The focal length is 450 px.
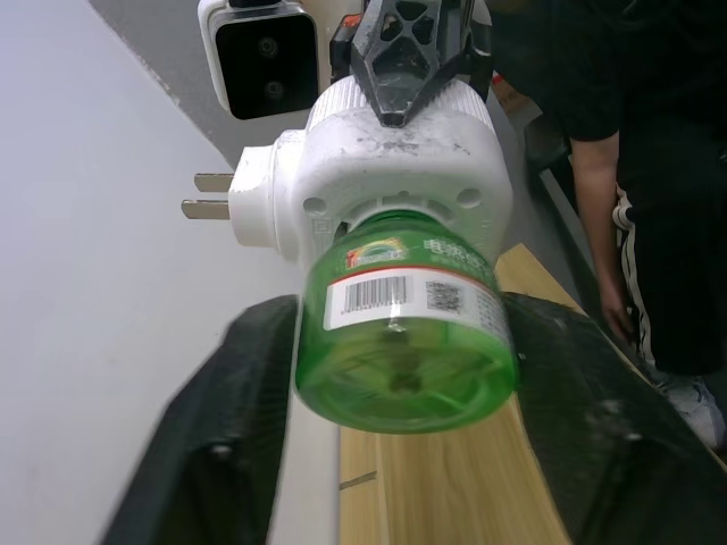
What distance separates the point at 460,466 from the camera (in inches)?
14.60

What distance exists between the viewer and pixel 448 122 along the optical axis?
0.101m

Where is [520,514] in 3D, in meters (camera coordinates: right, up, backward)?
(0.110, -0.172, -0.311)

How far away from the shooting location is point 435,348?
74 mm

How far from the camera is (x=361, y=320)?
74 mm

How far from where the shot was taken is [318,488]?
430 mm

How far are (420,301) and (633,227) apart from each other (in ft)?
2.945

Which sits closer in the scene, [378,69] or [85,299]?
[378,69]

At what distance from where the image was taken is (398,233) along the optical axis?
0.286ft

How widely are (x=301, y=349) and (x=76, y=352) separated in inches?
11.23

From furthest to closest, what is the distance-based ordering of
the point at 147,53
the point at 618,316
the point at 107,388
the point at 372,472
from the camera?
the point at 618,316, the point at 147,53, the point at 372,472, the point at 107,388

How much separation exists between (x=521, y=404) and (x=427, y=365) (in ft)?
0.075

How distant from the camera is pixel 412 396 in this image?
0.088 metres

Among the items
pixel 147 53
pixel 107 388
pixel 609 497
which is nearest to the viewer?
pixel 609 497

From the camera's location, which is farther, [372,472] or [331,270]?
[372,472]

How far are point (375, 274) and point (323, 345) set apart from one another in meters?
0.016

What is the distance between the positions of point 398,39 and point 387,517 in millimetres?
383

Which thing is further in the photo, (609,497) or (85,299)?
(85,299)

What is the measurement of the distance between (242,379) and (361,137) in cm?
5.7

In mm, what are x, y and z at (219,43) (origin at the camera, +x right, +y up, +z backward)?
(-54, 84, -165)

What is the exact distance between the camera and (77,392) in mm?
283

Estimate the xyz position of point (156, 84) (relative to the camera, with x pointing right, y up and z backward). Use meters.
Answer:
(-0.313, 0.280, -0.669)

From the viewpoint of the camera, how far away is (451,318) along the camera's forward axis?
74 mm
